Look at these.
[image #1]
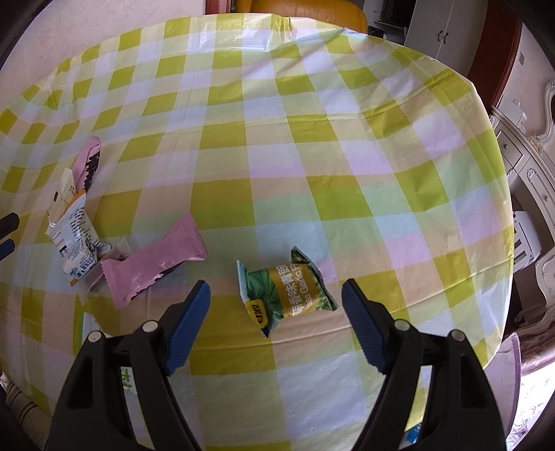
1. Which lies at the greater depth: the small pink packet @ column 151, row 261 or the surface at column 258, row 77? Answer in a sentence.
The surface at column 258, row 77, it's more distant.
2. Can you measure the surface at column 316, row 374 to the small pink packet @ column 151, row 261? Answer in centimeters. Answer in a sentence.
My estimate is 13.5 cm.
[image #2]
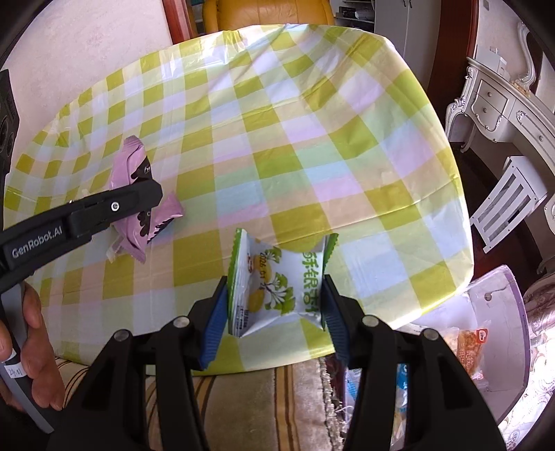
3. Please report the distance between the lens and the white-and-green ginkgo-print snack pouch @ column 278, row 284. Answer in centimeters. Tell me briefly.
Maybe 10.6 cm.
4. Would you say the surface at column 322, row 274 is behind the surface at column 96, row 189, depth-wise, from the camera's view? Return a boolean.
False
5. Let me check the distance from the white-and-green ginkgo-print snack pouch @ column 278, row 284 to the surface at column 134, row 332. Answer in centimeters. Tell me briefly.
Looks like 18.1 cm.
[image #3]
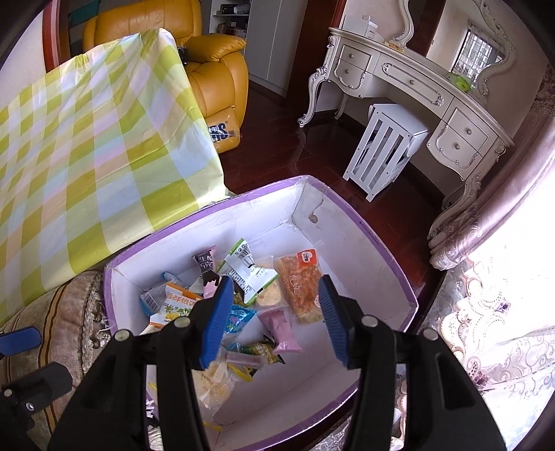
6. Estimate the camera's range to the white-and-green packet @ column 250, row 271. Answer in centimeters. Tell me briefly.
About 25.8 cm from the camera.
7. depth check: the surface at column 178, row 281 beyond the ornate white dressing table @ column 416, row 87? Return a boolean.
False
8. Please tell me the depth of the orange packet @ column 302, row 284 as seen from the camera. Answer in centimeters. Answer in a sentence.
It's about 28.3 cm away.
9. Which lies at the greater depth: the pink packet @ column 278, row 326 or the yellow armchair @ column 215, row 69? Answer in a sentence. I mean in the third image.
It would be the yellow armchair.
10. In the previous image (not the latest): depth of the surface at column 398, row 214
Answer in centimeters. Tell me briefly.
Close to 21.5 cm.
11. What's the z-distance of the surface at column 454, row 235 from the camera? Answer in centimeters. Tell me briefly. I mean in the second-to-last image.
About 18.3 cm.
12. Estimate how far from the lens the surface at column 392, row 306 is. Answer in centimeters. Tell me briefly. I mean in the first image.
Maybe 14.6 cm.
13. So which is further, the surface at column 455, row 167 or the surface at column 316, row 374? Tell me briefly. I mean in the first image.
The surface at column 455, row 167, by depth.
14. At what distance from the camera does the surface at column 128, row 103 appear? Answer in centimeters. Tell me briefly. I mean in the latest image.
27.3 cm.
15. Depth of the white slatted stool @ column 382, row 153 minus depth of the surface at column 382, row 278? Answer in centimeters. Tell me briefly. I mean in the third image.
Roughly 65.3 cm.
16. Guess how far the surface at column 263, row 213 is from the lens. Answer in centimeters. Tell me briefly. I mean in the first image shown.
Approximately 18.4 cm.
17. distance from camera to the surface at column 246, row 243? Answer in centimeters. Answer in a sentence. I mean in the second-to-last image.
I'd say 11.5 cm.
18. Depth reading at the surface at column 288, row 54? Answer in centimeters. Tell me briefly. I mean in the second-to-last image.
Maybe 35.3 cm.
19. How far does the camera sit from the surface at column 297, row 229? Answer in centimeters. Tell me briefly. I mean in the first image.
17.8 cm or so.
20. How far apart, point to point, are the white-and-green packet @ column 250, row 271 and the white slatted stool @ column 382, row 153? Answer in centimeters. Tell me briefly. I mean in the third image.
95.8 cm or so.
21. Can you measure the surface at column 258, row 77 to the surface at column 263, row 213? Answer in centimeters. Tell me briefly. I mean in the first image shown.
About 27.1 cm, straight-line.
